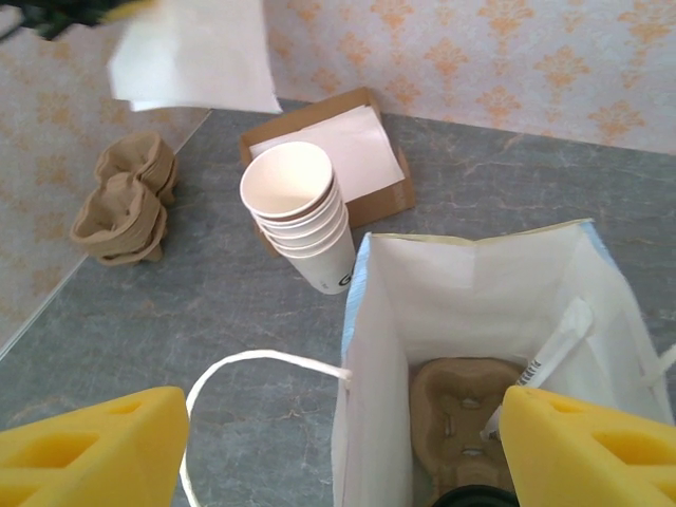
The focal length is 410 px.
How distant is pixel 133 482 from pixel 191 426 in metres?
0.443

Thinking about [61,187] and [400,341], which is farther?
[61,187]

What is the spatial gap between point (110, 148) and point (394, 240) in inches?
23.98

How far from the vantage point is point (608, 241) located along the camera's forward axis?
456 mm

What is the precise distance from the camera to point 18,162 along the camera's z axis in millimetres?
611

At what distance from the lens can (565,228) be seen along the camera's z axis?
18.9 cm

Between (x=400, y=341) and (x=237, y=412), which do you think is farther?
(x=237, y=412)

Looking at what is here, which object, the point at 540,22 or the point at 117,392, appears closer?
the point at 540,22

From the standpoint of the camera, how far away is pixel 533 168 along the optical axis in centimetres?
53.4

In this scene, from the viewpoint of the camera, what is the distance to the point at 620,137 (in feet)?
1.689

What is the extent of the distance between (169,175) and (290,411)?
0.408 metres

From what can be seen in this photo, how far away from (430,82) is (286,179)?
315 millimetres

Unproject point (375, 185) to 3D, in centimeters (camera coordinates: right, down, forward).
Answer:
(4.4, -8.6, 55.2)

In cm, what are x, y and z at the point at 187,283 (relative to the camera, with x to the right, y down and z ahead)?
(-21.6, 4.7, 57.6)

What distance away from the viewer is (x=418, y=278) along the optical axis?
0.779 ft

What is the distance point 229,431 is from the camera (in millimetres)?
449

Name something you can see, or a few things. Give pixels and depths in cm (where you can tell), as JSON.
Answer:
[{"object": "brown pulp carrier", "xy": [459, 412], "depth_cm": 39.5}, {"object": "white wrapped stick", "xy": [549, 343], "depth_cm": 22.8}, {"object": "takeout coffee", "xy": [468, 495]}]

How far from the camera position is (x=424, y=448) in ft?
1.169
